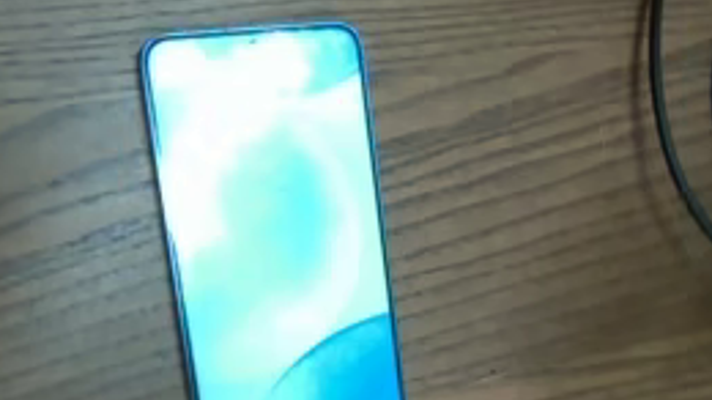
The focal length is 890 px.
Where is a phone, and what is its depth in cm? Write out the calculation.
Location: (261, 127)
Endpoints: (174, 274), (383, 243)
Apparent size = √((383 - 174)² + (274 - 243)²) = 211 px
True size ≈ 7.3 cm
Distance from the camera = focal length × true size / apparent size = 890 × 7.3 / 211 = 30.8 cm
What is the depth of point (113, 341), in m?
0.297
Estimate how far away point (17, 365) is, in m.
0.287
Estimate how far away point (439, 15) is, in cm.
32.3
